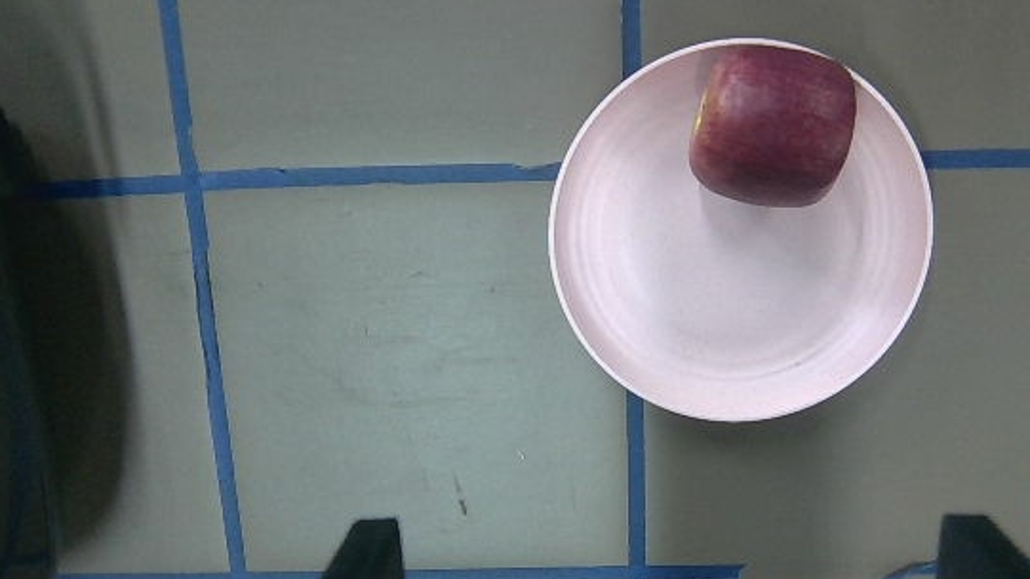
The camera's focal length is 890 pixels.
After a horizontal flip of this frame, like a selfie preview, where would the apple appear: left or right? Left
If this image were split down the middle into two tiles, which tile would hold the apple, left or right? Right
